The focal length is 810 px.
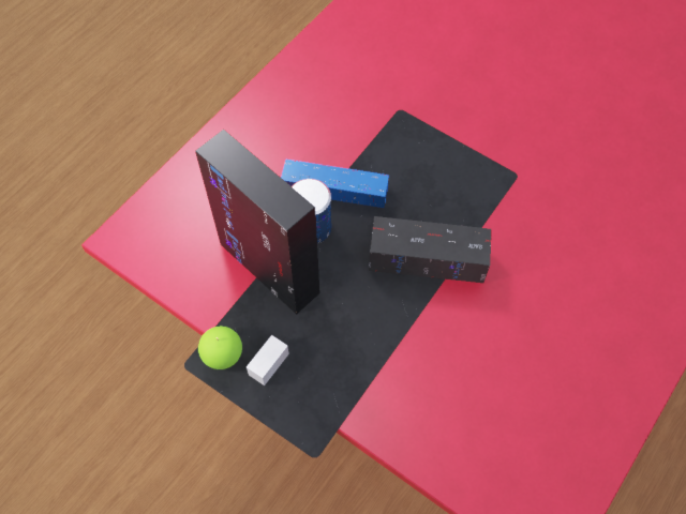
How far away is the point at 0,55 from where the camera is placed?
2.65 meters

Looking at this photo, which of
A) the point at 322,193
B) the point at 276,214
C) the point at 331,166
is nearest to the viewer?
the point at 276,214

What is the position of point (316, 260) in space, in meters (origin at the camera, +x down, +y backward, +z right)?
(0.006, -1.298, -0.042)

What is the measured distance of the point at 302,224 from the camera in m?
1.16

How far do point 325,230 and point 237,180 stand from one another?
29.0 centimetres

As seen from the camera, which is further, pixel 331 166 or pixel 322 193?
pixel 331 166

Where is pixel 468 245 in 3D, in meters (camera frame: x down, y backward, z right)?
(-0.019, -1.377, 0.216)

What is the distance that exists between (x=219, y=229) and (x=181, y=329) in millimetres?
873

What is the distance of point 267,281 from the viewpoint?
1386mm

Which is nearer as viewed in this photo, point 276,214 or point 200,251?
point 276,214

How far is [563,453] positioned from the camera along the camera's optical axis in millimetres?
1282

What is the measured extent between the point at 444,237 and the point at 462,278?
0.09 meters

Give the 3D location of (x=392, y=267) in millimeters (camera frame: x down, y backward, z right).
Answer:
(18, -1408, 87)

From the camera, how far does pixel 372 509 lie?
1979 millimetres

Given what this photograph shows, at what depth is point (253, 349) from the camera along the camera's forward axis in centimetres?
136.3

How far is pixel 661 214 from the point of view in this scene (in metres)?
1.49

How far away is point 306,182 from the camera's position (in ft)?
4.56

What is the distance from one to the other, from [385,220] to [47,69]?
1675mm

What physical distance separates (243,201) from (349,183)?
0.33 meters

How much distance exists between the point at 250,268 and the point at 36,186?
1.26 m

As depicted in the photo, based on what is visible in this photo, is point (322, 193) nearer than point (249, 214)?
No

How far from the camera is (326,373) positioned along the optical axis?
1.34 meters

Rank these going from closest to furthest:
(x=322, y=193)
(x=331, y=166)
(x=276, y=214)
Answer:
(x=276, y=214) < (x=322, y=193) < (x=331, y=166)
